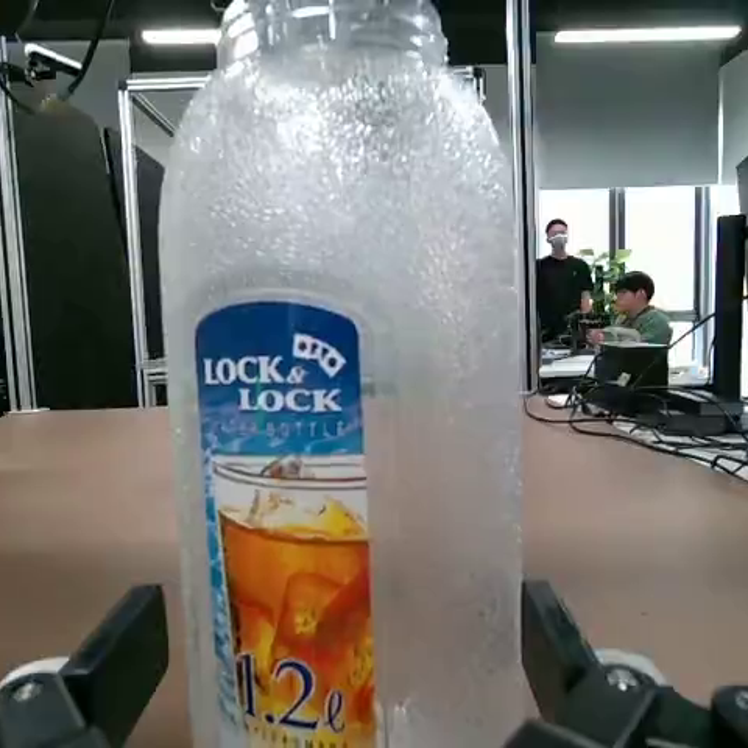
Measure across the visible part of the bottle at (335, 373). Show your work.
Physical span: about 8.1 cm
Opposite edges: (170, 377), (519, 370)
Apparent span = sqrt((519 - 170)^2 + (377 - 370)^2) = 349 px
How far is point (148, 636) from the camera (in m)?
0.128
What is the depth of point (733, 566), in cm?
40.2
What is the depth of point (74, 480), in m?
0.680
